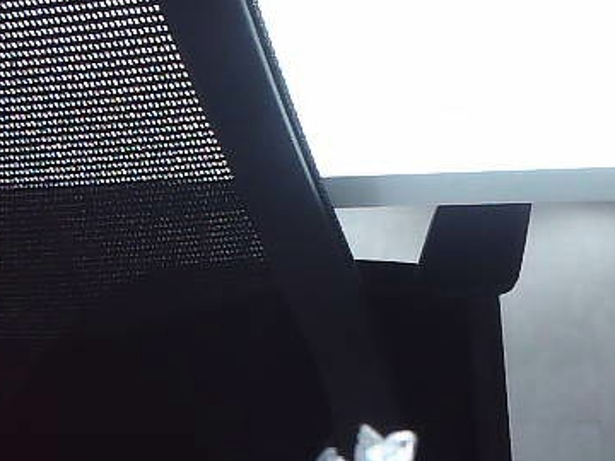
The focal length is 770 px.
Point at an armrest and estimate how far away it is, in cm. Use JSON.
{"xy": [472, 250], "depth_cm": 62.1}
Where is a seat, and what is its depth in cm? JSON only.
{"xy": [127, 321], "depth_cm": 49.6}
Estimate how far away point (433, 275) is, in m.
0.61
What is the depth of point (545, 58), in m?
0.64
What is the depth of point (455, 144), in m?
0.53
